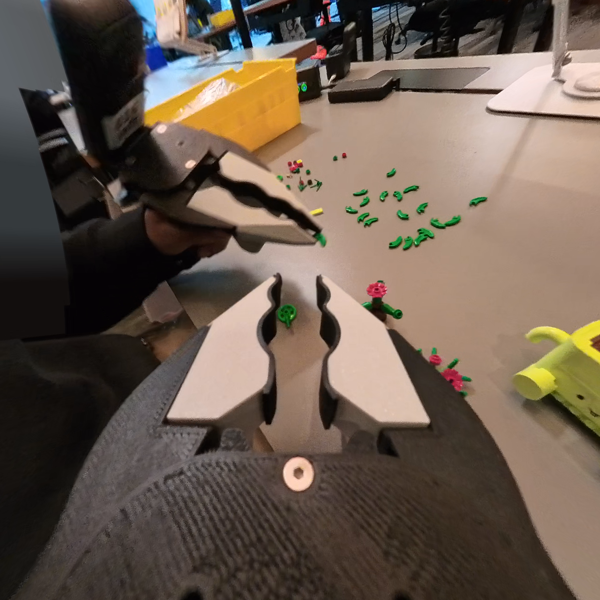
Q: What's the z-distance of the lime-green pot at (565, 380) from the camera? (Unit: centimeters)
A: 14.0
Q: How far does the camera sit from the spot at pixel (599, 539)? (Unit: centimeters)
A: 12.0
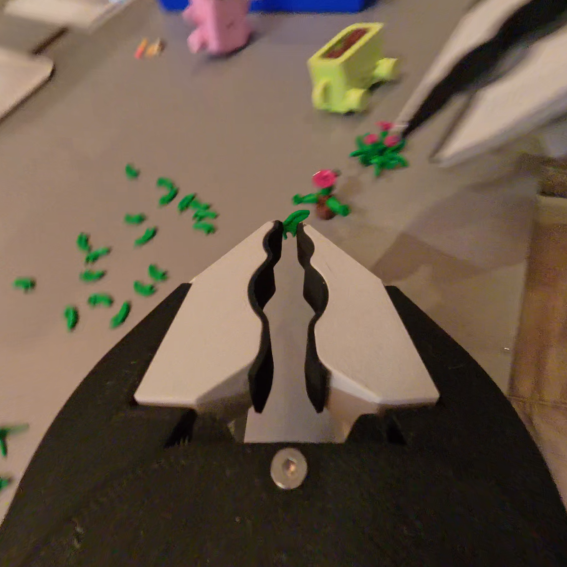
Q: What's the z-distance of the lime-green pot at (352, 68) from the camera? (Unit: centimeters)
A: 23.4
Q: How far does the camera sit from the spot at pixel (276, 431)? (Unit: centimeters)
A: 17.7
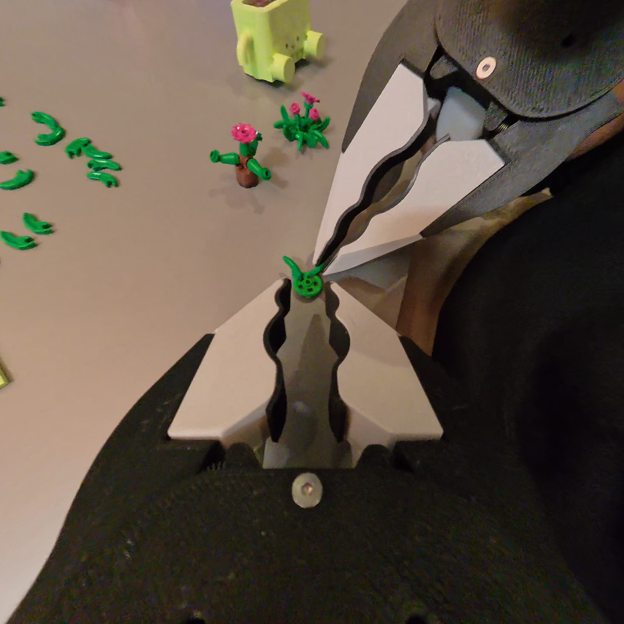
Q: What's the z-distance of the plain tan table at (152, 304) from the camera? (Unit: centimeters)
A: 15.4
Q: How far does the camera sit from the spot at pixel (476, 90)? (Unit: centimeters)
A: 10.7
